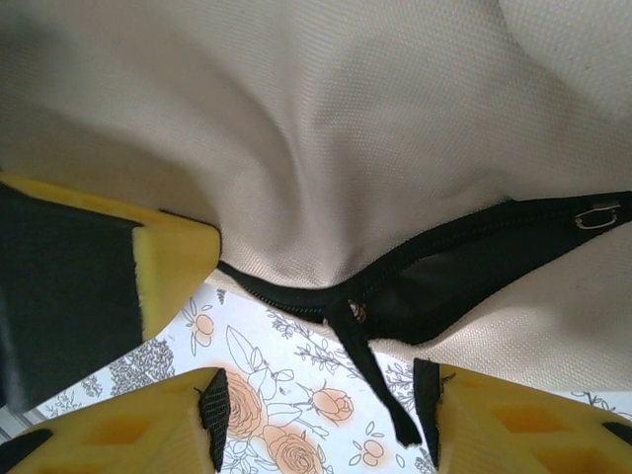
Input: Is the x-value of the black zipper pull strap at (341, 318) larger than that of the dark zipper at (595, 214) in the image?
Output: no
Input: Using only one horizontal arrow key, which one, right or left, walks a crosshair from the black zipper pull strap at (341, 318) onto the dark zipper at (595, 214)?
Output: right
